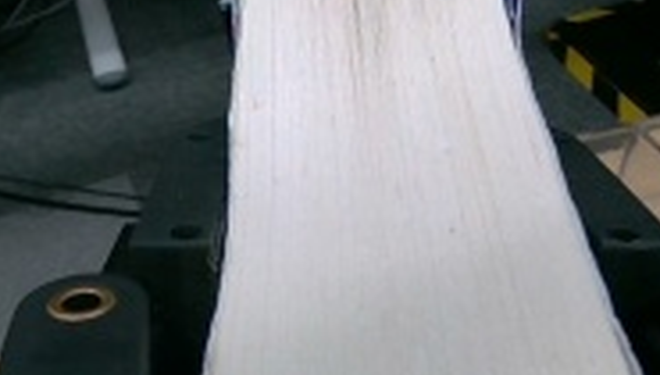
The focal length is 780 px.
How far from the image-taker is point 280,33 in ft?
0.353

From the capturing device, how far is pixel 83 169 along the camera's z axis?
57.13 inches

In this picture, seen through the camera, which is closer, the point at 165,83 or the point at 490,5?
the point at 490,5

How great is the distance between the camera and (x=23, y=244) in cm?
131.6

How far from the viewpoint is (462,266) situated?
0.082m

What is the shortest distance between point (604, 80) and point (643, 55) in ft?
0.344

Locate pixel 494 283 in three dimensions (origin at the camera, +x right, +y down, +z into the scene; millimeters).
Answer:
(17, 10, 80)

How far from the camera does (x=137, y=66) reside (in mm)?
1686

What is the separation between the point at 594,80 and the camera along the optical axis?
1.538 meters

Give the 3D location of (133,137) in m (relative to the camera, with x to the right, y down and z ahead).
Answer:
(-0.385, -0.097, 1.514)

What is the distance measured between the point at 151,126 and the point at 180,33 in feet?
1.074

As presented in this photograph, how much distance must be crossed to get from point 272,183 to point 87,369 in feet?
0.113

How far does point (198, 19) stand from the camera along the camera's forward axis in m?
1.806

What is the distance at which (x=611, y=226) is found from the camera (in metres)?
0.084

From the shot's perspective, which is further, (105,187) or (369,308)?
(105,187)

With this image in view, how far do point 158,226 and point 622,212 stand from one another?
0.051m

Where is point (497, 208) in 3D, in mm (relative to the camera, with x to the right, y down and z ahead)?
(19, 2, 87)

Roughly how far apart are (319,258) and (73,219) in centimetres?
134.9

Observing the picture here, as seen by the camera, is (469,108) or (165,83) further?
(165,83)

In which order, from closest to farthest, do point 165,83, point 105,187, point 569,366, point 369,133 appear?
1. point 569,366
2. point 369,133
3. point 105,187
4. point 165,83

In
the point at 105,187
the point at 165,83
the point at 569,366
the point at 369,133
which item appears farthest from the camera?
the point at 165,83

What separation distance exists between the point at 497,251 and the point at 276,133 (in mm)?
31

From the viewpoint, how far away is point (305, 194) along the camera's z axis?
90mm
